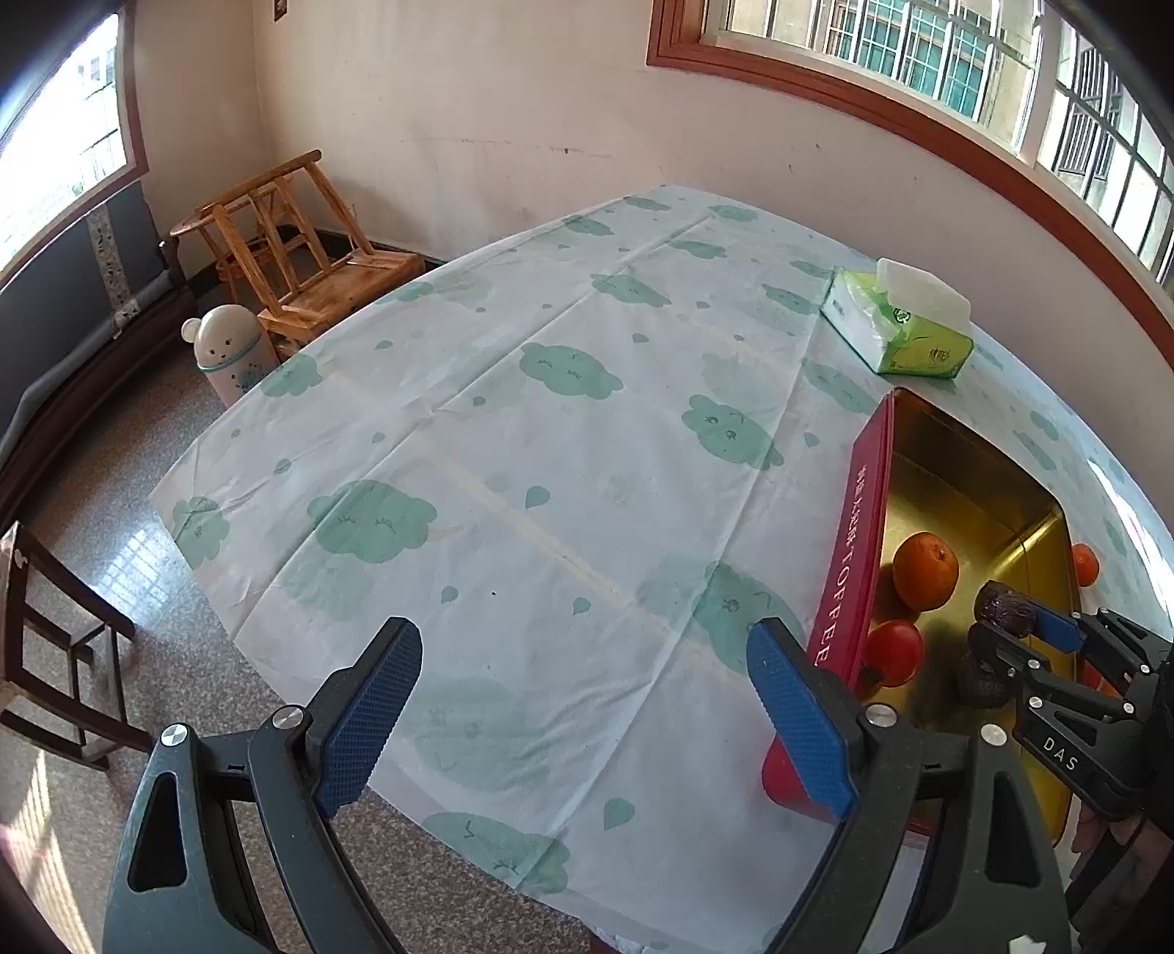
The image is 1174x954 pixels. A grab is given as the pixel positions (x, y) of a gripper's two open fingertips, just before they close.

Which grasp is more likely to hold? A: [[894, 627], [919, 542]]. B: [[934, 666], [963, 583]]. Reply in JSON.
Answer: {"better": "A", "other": "misses"}

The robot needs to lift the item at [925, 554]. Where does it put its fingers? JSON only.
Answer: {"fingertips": [[882, 536], [939, 631]]}

